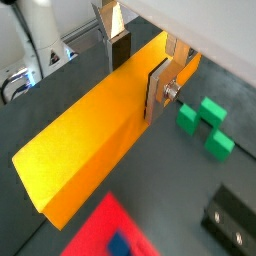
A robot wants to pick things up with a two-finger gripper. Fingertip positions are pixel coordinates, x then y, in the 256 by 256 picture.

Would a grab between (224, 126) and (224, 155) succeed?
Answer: No

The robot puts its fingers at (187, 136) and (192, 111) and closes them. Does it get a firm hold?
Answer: No

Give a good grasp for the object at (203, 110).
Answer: [[196, 108], [222, 128]]

